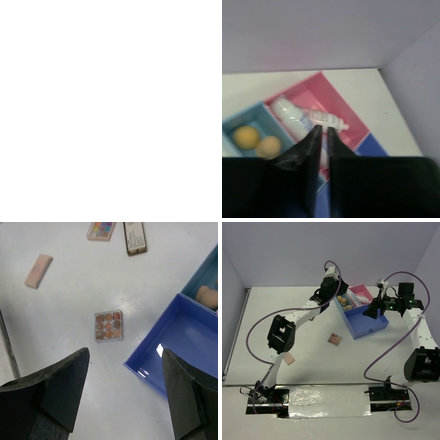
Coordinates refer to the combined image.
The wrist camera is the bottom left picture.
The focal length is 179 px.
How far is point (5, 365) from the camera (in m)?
0.46
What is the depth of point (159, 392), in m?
0.29
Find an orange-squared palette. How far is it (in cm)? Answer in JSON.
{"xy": [108, 326], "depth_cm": 41.9}
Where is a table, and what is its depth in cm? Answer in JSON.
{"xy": [105, 378], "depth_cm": 39.2}
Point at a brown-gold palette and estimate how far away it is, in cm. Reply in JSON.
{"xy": [134, 238], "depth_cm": 46.6}
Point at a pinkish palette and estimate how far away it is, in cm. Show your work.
Position in the image: (38, 270)
Edges: (29, 287), (47, 254)
Apparent size = sqrt((47 - 29)**2 + (287 - 254)**2) = 38 px
Actual size ~ 11.2 cm
Depth = focal length * actual size / apparent size = 179 * 11.2 / 38 = 52.8 cm
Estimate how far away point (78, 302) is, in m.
0.46
